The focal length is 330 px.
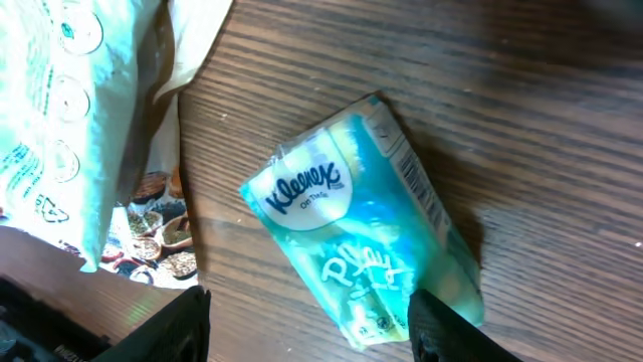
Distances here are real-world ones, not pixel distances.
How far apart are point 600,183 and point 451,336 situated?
0.215 ft

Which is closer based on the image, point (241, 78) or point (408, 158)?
point (408, 158)

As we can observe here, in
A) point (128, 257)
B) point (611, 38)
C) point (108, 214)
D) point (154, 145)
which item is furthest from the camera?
point (128, 257)

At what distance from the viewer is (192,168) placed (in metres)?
0.153

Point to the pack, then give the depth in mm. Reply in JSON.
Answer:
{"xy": [362, 241], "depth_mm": 100}

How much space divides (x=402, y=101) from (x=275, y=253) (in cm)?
9.3

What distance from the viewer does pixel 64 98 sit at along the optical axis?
0.093m

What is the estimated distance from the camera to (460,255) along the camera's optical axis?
0.102 meters

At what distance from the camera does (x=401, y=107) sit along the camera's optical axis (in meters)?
0.103

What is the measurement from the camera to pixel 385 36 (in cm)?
9.6

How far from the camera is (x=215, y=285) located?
186 millimetres

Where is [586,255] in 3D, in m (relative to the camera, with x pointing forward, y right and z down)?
(0.100, 0.083, 0.024)

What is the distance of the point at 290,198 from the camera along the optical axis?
0.104m

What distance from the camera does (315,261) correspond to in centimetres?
11.0

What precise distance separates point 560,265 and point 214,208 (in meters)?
0.141

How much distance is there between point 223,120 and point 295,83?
0.124ft

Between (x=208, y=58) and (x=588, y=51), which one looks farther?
(x=208, y=58)

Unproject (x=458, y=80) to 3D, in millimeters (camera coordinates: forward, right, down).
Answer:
(94, 40, -28)
